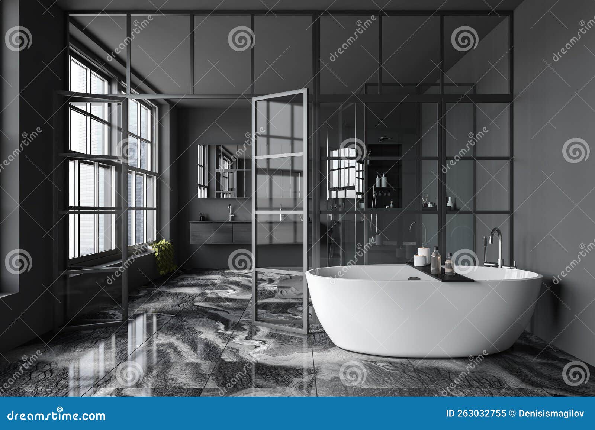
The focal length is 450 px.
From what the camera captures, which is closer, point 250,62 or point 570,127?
point 570,127

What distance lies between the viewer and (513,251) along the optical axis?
3963 mm

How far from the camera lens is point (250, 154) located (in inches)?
305

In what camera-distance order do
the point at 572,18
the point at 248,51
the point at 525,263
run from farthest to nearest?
the point at 248,51, the point at 525,263, the point at 572,18

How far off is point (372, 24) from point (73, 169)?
3.11 meters

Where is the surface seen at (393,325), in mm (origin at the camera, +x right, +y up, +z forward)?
(641, -738, 2982)

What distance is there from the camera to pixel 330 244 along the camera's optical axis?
4160 millimetres

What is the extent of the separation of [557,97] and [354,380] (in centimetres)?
252

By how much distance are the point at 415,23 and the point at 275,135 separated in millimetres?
1672

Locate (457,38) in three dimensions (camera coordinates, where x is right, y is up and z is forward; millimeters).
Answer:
(1519, 1684, 4258)

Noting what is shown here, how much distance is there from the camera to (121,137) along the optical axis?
14.2 ft

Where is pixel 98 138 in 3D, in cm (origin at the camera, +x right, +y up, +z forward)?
(-220, 85, 494)

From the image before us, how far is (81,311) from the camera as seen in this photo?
13.4 ft

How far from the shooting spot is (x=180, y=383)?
2.65 meters

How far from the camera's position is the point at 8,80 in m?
3.38

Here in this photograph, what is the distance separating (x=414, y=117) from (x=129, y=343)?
3.18m

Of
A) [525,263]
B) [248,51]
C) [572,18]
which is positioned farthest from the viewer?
[248,51]

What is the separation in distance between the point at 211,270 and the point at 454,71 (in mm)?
5082

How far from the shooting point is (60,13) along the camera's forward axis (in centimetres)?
399

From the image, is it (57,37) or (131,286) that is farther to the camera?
(131,286)

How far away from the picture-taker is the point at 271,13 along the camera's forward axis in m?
4.05

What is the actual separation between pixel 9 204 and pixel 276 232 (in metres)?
2.11
